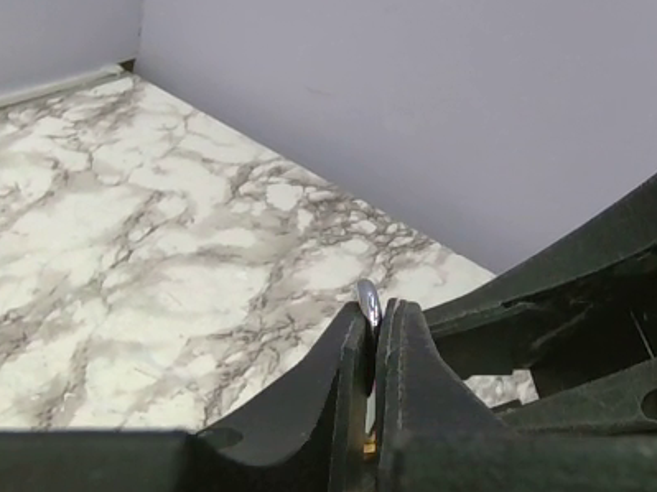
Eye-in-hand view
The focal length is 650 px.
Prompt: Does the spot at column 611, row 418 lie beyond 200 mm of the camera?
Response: no

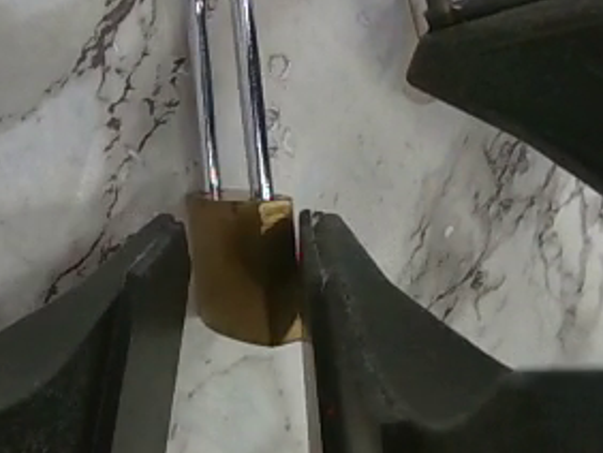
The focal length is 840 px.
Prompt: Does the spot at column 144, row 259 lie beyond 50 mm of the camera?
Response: yes

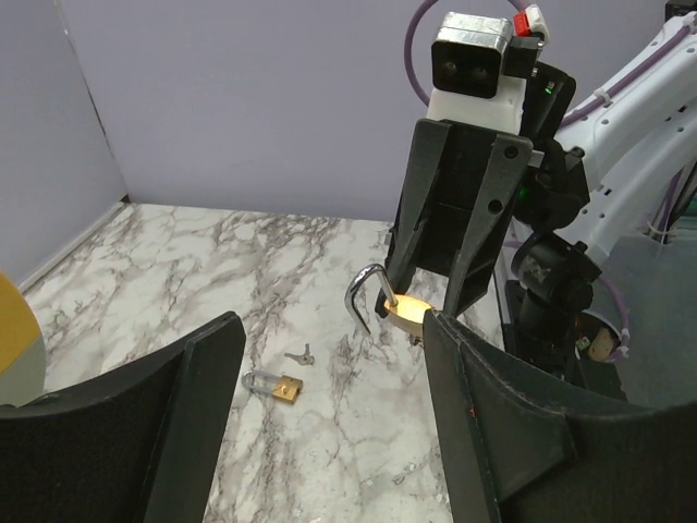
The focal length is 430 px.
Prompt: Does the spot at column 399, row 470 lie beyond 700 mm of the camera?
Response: no

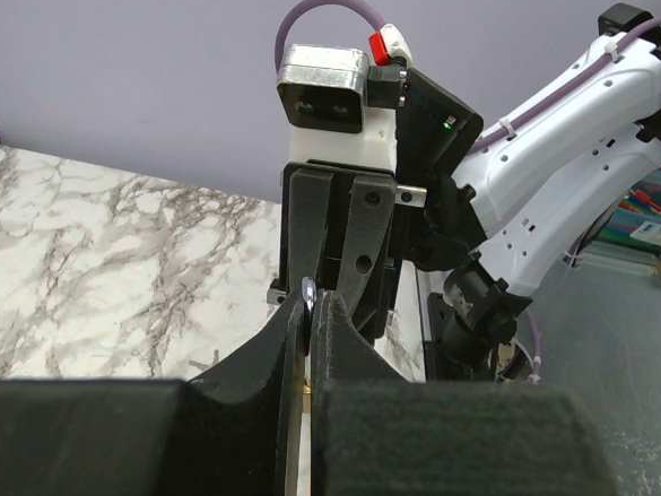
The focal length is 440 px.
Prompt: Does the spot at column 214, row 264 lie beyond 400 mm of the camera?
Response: yes

